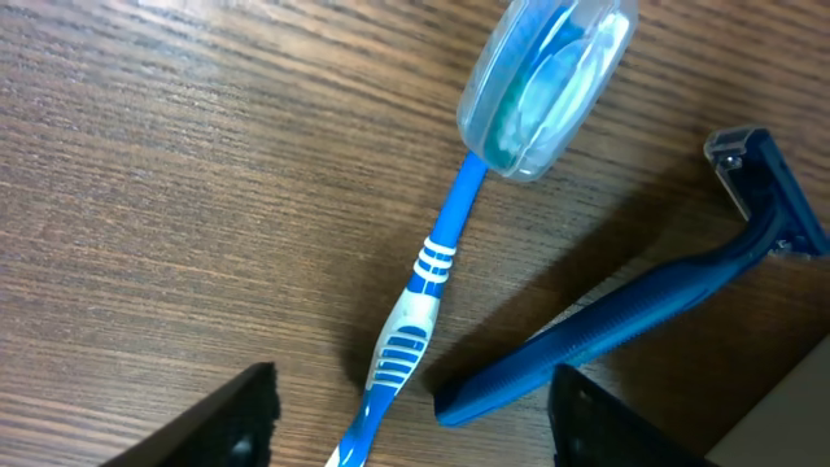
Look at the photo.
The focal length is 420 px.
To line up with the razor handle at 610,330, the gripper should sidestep right.
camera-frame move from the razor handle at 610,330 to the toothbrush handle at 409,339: 5.2cm to the left, 0.5cm down and 1.1cm forward
